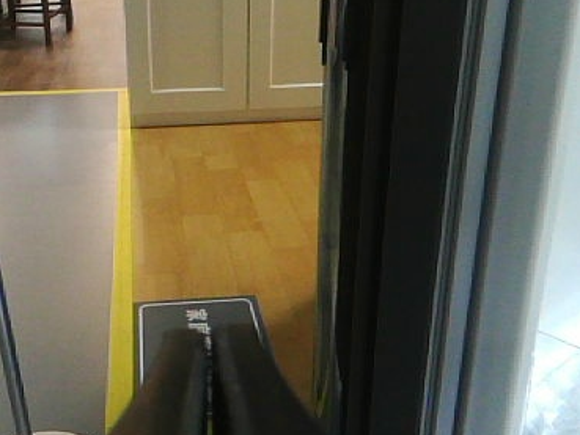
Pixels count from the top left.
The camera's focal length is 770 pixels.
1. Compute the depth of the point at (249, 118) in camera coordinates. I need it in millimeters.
Looks like 3199 mm.
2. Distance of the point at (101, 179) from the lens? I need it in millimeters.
Looks like 2602 mm.
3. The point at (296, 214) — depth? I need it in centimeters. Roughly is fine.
Roughly 238 cm.
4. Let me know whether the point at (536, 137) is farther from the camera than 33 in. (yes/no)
No
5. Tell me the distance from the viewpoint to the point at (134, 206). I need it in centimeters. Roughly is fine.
Roughly 244 cm from the viewpoint.
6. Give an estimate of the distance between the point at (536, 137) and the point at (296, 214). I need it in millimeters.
Straight line: 1981 mm.
